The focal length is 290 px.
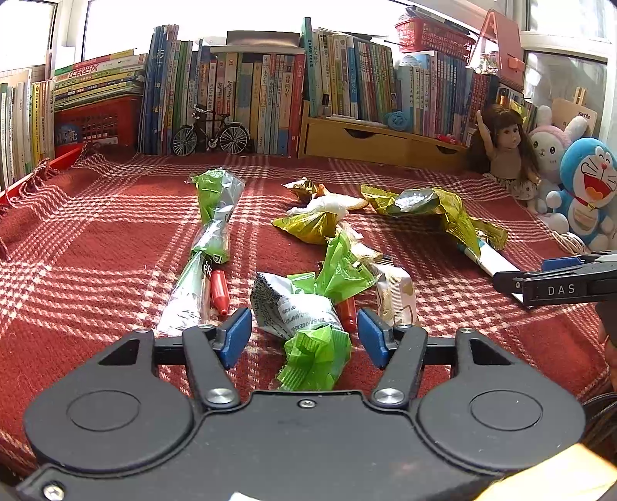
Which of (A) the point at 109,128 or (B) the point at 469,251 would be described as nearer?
(B) the point at 469,251

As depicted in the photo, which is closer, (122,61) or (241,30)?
(122,61)

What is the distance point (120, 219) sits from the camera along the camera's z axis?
0.275 metres

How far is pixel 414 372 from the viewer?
0.067 m

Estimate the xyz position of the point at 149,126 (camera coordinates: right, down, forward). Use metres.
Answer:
(-0.336, -0.249, 0.513)

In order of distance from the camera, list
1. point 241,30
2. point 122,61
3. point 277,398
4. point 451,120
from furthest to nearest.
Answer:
point 451,120
point 241,30
point 122,61
point 277,398

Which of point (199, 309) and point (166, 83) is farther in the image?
point (166, 83)

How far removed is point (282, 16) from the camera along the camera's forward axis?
59.9 cm

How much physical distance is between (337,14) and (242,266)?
0.762 m

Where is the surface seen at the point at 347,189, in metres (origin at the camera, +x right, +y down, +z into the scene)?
(0.063, -0.083, 0.441)

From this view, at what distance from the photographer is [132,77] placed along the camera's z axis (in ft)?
1.437

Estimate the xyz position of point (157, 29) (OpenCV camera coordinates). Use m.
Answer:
(-0.305, -0.439, 0.406)

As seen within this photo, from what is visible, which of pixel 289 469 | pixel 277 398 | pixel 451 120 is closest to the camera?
pixel 289 469

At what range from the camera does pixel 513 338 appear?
0.186 m

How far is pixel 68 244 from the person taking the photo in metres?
0.219

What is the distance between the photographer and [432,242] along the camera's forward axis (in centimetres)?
31.4

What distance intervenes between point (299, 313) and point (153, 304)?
11.6 centimetres

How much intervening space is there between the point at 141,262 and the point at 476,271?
329 mm

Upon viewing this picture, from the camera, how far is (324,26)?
0.552 m

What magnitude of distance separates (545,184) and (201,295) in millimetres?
739

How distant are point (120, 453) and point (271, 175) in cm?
45.3

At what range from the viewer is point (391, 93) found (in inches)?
24.55

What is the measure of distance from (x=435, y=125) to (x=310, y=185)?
480mm
